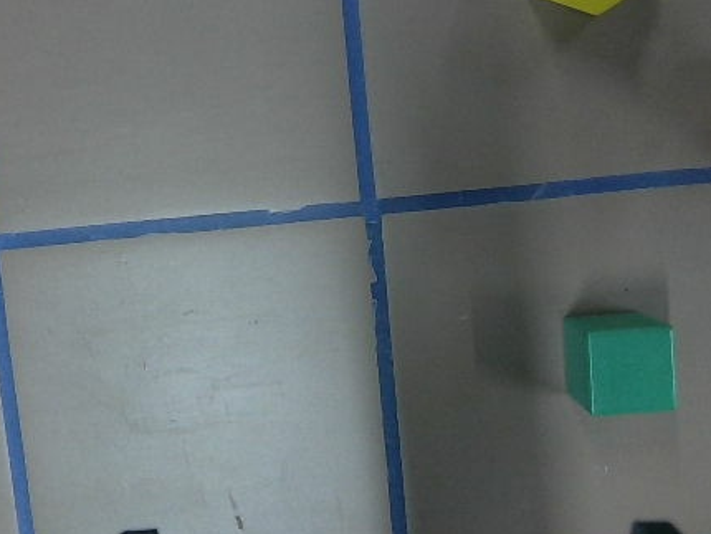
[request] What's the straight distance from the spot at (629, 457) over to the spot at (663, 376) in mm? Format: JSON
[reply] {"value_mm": 84}
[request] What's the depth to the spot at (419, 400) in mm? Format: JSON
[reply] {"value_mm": 488}
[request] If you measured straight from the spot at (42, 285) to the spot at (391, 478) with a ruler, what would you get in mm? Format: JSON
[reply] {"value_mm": 250}
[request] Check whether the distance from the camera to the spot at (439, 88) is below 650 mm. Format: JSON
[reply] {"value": true}
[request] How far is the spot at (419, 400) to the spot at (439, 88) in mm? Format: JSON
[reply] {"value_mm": 193}
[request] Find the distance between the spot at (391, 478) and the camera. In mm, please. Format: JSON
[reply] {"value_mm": 495}
